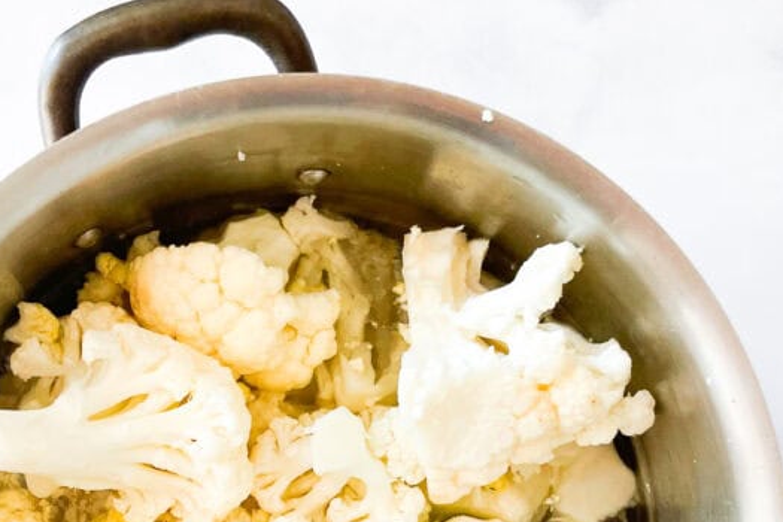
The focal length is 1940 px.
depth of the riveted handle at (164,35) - 20.8 inches.
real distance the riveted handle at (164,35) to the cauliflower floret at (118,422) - 4.3 inches.
